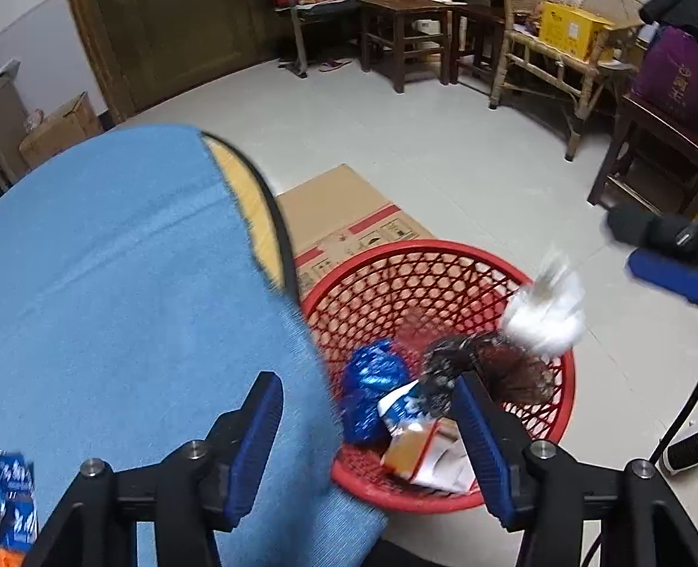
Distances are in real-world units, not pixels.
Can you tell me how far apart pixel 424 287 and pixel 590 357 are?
2.416 ft

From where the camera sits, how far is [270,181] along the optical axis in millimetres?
1366

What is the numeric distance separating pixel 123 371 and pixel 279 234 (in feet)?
0.556

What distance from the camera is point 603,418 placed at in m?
0.686

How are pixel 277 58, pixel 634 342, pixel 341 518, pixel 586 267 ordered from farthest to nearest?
pixel 277 58 → pixel 586 267 → pixel 634 342 → pixel 341 518

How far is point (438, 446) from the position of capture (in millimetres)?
229

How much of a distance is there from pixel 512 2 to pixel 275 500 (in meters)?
1.877

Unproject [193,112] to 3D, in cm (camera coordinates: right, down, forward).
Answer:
(-95.2, -103.7, 188.2)

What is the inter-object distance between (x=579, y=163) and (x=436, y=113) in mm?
720

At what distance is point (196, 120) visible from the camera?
180.2cm

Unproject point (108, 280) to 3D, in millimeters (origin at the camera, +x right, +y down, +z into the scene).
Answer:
(-230, -3, 290)

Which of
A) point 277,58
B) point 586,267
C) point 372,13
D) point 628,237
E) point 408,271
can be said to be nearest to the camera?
point 628,237

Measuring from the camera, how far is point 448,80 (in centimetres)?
175.5

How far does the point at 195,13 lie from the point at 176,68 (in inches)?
16.97

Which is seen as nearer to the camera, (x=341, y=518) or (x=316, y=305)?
(x=341, y=518)

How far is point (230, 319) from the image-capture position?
252mm

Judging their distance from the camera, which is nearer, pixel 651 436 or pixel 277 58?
pixel 651 436

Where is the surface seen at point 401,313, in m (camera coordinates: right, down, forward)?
(0.055, 0.031, 0.375)

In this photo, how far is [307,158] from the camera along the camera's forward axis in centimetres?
142.8

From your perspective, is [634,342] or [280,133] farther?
[280,133]

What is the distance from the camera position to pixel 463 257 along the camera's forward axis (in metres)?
0.325

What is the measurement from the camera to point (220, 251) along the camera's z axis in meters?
0.292

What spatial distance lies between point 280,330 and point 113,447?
0.156m
